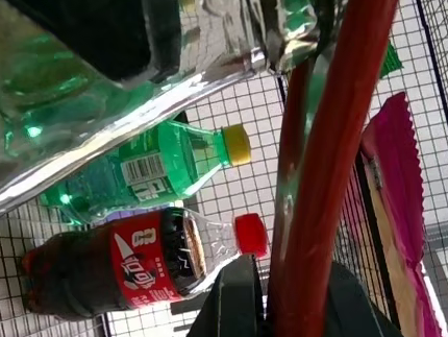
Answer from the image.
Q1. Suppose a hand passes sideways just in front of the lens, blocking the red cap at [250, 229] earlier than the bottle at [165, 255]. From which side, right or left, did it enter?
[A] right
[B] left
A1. [A] right

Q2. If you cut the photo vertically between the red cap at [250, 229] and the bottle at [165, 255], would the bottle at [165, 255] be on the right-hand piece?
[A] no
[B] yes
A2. [A] no

